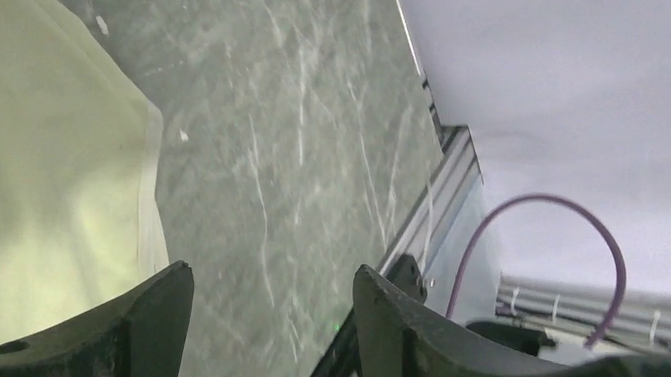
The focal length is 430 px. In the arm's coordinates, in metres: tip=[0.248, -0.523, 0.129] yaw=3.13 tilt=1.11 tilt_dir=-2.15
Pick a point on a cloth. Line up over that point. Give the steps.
Cloth: pixel (17, 127)
Going straight down, the gripper lands at: (125, 246)
Offset right in the image ≈ -0.051 m
Offset up in the image ≈ 0.054 m
Image right, in the arm's axes = (cos(yaw), sin(yaw)) = (cos(3.13), sin(3.13)) = (-1.000, 0.012)
Image up, in the arm's axes = (-sin(yaw), cos(yaw)) = (-0.012, -1.000)
Move = offset right × image right + offset up × image up = -0.051 × (-1.000, 0.012) + 0.054 × (-0.012, -1.000) = (0.050, -0.055) m
Goal = tip + move = (0.248, -0.523) + (0.050, -0.055) = (0.298, -0.578) m
Distance to move = √(0.050² + (-0.055)²) = 0.074 m
Lined up before moving (within 0.02 m)? 0.074 ≥ 0.02, so no
